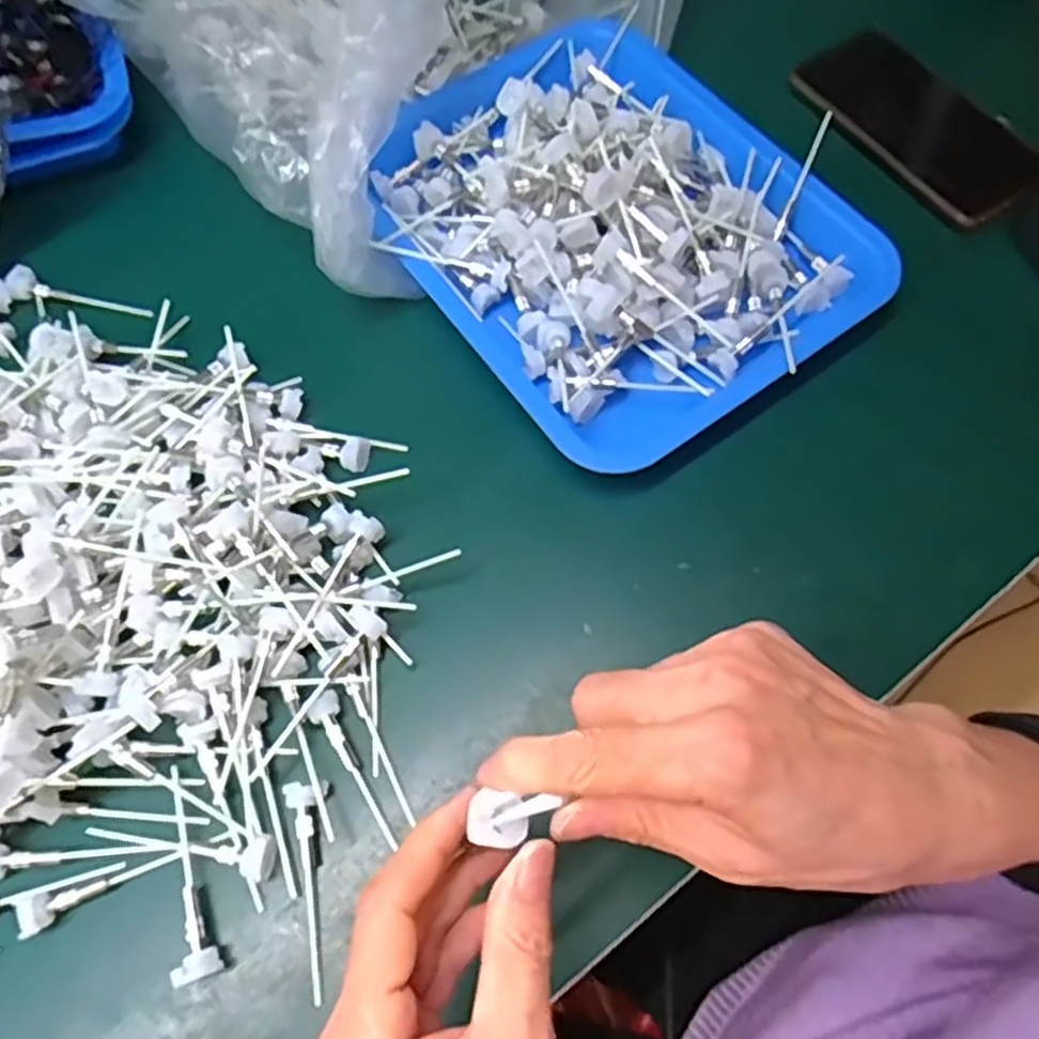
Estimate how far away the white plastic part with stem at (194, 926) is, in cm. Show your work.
Edges: (176, 768), (174, 988)
Actual span ≈ 9.4 cm
Apparent span = √((176 − 174)² + (988 − 768)²) = 220 px
Focal length ≈ 790 px
Depth = focal length × actual span ÷ apparent span = 790 × 9.4 ÷ 220 = 33.8 cm
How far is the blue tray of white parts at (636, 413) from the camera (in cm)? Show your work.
Edges: (482, 66), (757, 394)
Actual span ≈ 24.2 cm
Apparent span = √((757 − 482)² + (394 − 66)²) = 428 px
Depth = focal length × actual span ÷ apparent span = 790 × 24.2 ÷ 428 = 44.7 cm
